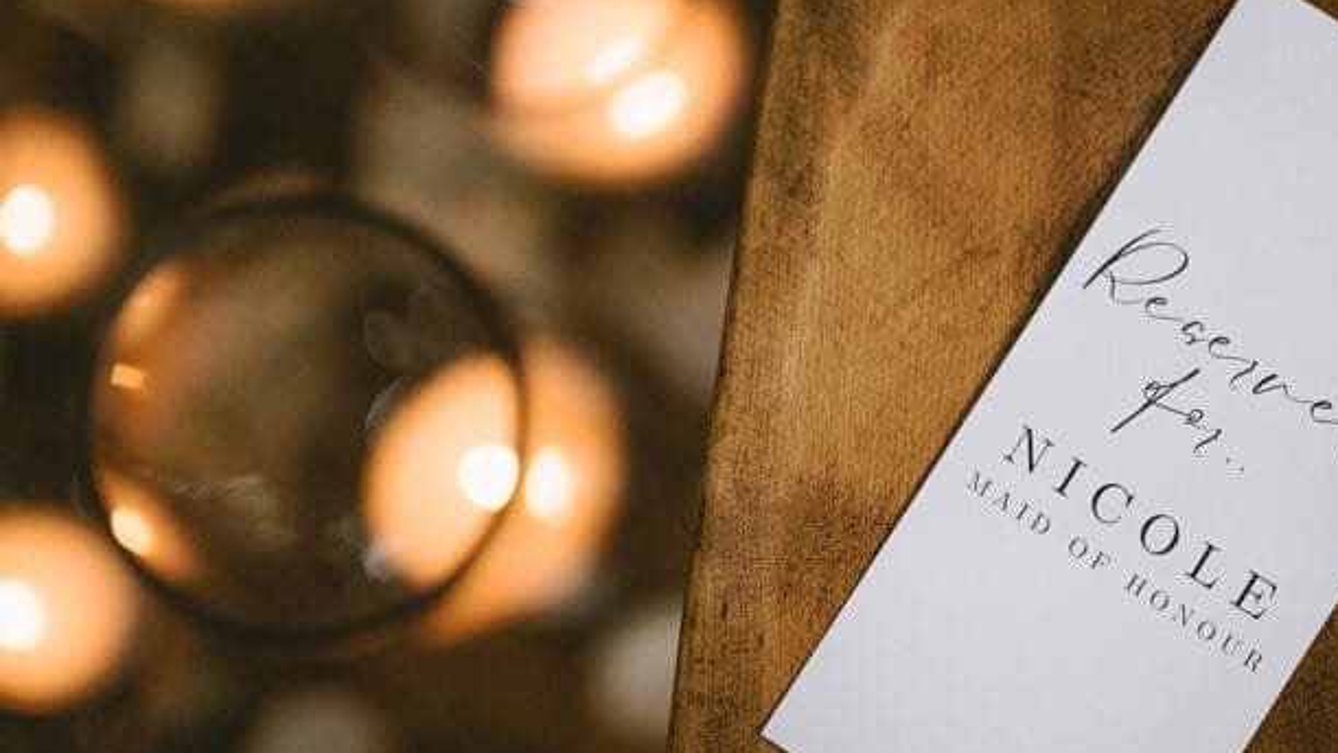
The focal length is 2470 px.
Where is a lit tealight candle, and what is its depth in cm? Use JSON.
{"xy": [548, 500], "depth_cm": 49.8}
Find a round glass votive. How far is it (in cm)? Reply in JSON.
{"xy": [303, 419], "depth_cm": 49.5}
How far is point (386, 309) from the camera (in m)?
0.501
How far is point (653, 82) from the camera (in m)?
0.515
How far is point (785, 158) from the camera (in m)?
0.345
